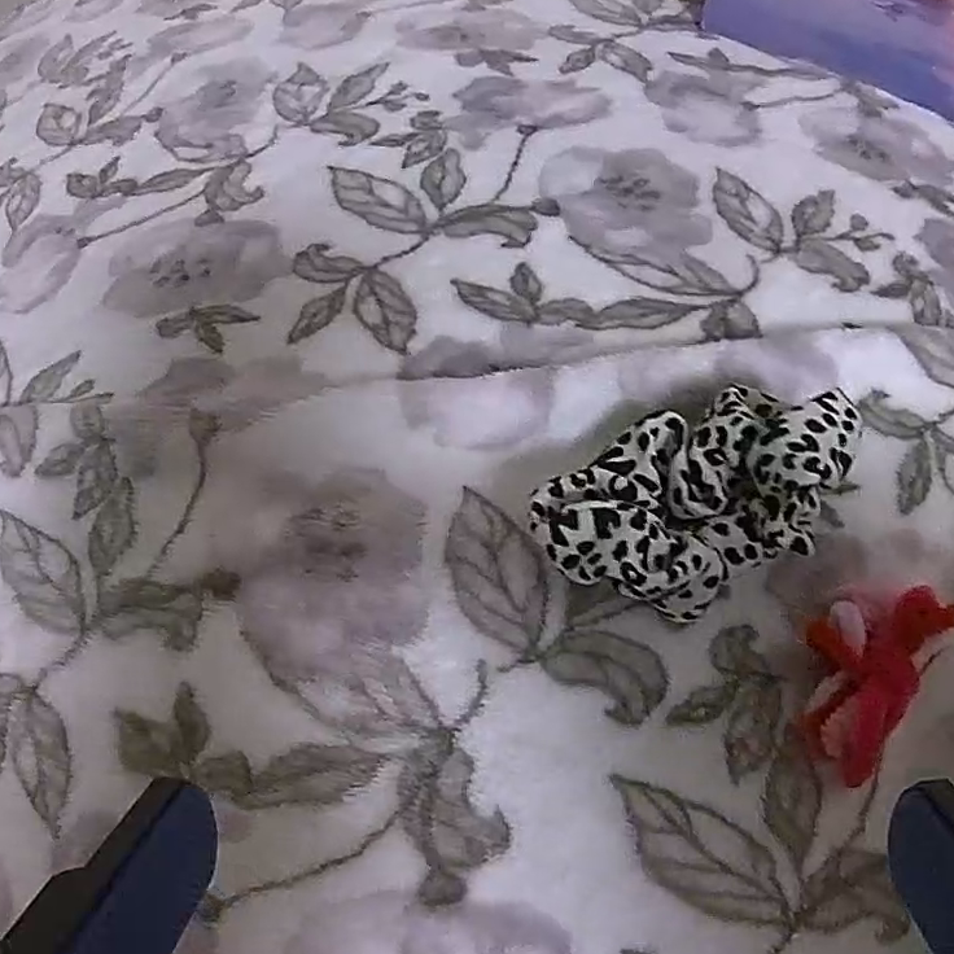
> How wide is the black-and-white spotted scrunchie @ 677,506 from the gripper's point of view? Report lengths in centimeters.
About 5.0 centimeters, judging by the image.
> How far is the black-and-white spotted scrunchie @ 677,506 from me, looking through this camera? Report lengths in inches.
Roughly 8.5 inches.
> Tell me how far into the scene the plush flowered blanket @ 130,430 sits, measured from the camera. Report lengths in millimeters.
The camera is 228 millimeters from the plush flowered blanket @ 130,430.
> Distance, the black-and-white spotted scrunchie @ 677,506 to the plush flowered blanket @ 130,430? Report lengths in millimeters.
I get 172 millimeters.
